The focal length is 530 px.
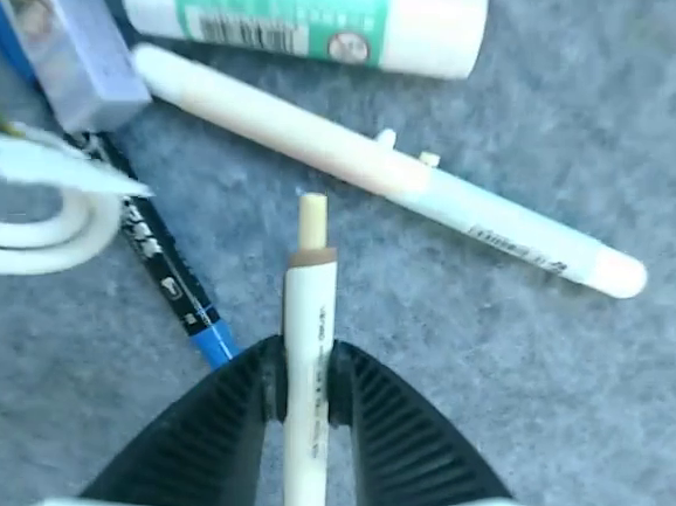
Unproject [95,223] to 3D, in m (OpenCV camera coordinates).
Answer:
(-0.063, -0.008, 0.138)

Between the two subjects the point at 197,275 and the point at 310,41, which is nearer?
the point at 310,41

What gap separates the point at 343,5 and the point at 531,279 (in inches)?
3.47

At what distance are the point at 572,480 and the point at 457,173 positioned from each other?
0.329ft

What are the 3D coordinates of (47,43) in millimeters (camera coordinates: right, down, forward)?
(-65, -47, 119)

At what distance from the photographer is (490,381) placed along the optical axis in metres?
0.156

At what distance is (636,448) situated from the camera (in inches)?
6.23

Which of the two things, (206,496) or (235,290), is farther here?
(235,290)

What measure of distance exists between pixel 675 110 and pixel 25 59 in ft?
0.544

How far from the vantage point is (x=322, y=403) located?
12.5 cm

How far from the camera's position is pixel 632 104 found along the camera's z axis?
0.140 m

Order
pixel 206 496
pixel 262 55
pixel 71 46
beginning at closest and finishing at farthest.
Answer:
pixel 206 496 → pixel 71 46 → pixel 262 55

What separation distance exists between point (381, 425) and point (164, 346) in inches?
3.18

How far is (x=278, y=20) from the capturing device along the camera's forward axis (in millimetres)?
120

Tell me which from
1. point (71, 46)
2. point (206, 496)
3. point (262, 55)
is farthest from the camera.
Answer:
point (262, 55)

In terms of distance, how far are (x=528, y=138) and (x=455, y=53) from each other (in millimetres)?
34

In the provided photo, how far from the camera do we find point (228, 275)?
0.150 metres

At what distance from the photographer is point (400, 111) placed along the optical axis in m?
0.141

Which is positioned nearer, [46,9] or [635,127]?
[46,9]

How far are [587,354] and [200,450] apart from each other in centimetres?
11.4

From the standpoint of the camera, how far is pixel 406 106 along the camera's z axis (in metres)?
0.141

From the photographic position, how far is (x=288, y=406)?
0.125m

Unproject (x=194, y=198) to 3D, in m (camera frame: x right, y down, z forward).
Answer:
(-0.040, -0.015, 0.146)
